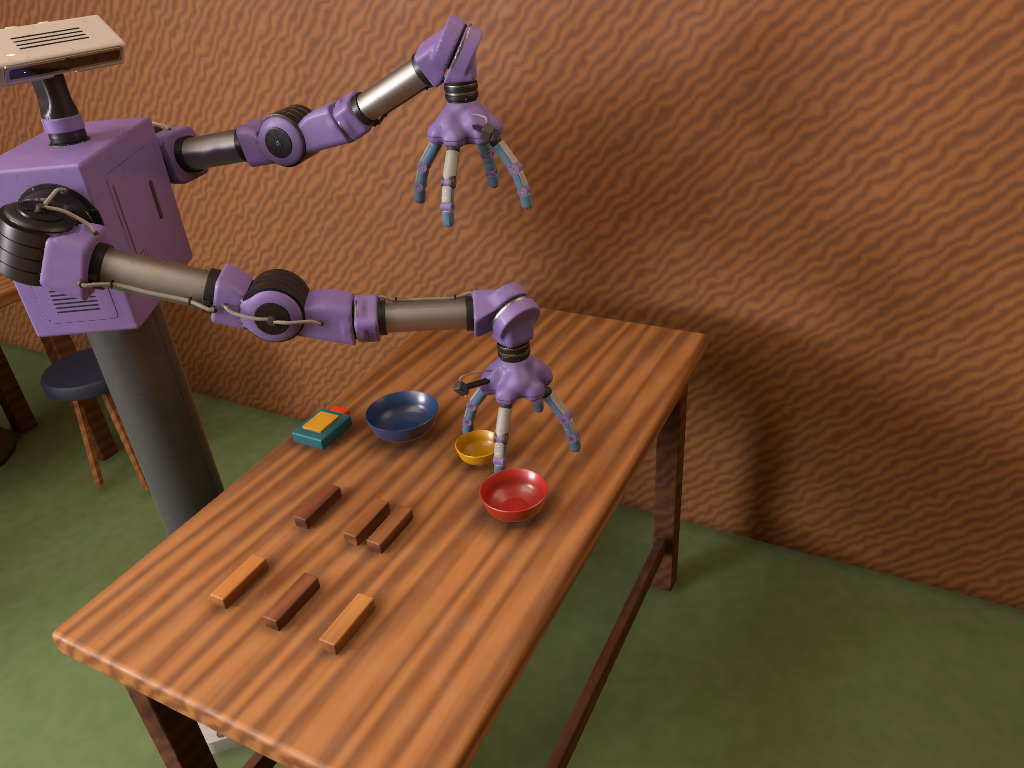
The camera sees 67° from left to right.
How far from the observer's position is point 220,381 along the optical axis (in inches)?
128.83

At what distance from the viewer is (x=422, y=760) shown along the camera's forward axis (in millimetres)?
987

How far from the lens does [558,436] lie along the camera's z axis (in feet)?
5.135

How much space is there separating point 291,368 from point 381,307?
5.937ft

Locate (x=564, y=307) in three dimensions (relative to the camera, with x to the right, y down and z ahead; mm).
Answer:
(155, -226, 2287)

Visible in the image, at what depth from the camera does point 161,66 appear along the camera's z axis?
2.535 meters

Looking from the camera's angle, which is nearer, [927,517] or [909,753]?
[909,753]

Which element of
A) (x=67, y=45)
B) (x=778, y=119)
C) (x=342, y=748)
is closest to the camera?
(x=342, y=748)

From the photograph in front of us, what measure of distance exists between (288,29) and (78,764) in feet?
6.670

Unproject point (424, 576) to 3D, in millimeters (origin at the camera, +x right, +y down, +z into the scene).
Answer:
(-142, 313, 1261)

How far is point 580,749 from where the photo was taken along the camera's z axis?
6.051 feet

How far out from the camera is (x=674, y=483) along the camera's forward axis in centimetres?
202.9

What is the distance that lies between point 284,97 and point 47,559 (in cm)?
168.3

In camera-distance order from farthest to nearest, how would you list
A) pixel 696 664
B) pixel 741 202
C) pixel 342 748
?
pixel 696 664 > pixel 741 202 > pixel 342 748

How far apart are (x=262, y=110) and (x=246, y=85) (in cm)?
8.5

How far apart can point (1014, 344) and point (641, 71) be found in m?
1.069

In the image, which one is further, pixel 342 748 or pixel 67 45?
pixel 67 45

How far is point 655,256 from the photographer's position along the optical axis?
81.54 inches

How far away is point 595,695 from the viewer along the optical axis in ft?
5.724

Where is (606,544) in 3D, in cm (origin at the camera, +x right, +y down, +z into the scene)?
(29.6, 50.2, 242.4)

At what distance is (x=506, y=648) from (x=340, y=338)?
575 millimetres

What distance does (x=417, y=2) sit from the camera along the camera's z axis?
6.622 ft

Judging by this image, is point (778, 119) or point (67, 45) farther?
point (778, 119)
